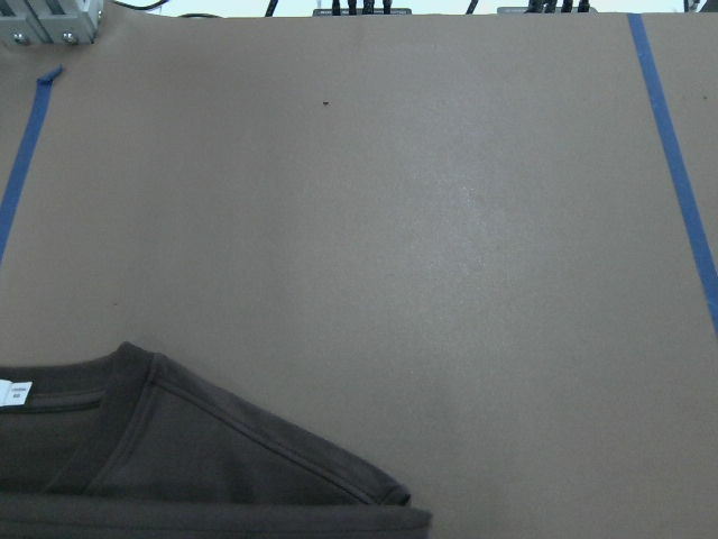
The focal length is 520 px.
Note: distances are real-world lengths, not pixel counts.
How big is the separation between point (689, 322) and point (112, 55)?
1.284 ft

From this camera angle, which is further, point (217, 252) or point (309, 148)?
point (309, 148)

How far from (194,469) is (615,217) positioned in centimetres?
26.6

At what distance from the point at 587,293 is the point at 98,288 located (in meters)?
0.268

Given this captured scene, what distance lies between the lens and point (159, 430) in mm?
254

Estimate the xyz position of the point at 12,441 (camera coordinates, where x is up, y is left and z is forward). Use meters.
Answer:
(-0.085, 0.170, 0.252)

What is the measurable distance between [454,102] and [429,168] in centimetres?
5.5

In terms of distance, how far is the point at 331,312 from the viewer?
0.279 metres

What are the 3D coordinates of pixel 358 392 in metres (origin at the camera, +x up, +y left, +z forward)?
(-0.063, 0.001, 0.262)

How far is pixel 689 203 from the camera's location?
1.004 ft

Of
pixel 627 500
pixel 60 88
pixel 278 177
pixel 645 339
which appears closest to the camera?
pixel 627 500

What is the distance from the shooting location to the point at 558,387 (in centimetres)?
26.3

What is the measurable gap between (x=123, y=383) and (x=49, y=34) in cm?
24.2

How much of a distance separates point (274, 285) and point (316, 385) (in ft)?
0.197

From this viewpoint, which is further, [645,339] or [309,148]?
[309,148]

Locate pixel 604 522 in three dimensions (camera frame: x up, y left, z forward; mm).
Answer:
(-117, -112, 238)

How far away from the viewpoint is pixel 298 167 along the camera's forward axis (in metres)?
0.316

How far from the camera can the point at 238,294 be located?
0.283 meters

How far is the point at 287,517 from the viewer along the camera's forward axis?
0.237m

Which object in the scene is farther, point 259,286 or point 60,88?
point 60,88

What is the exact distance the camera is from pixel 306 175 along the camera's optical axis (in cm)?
31.4

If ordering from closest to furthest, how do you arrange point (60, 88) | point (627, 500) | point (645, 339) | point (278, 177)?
point (627, 500) < point (645, 339) < point (278, 177) < point (60, 88)

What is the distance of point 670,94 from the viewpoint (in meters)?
0.339
